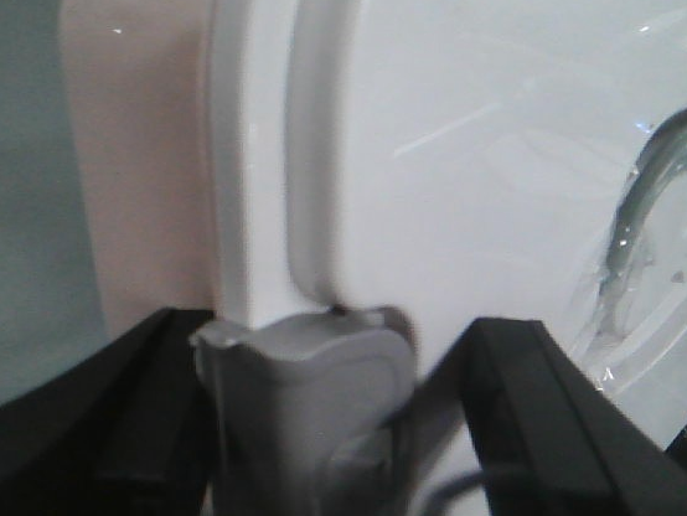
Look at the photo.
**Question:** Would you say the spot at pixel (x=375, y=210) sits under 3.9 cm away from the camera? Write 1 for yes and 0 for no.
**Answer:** 0

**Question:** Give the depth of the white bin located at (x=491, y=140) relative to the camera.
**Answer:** 10.5 cm

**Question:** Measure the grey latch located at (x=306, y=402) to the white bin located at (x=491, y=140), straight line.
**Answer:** 5.4 cm

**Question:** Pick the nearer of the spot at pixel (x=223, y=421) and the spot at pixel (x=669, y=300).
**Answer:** the spot at pixel (x=223, y=421)

